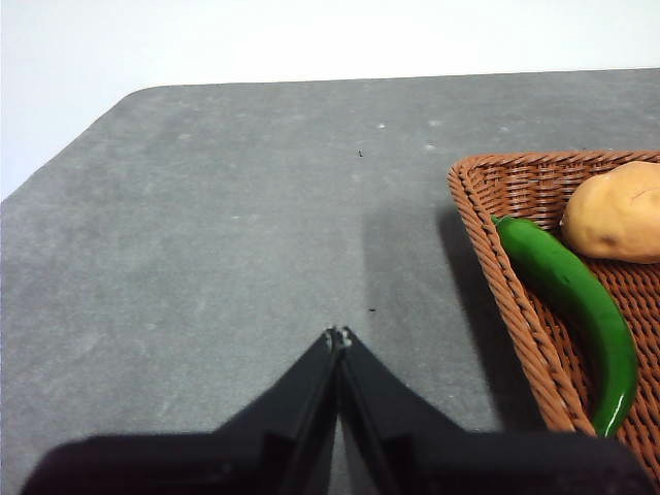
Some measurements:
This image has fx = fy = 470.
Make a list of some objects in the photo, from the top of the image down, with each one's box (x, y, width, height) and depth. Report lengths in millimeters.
- brown wicker basket: [448, 151, 212, 338]; 343 mm
- tan bread roll: [560, 161, 100, 103]; 283 mm
- green cucumber: [493, 217, 145, 219]; 268 mm

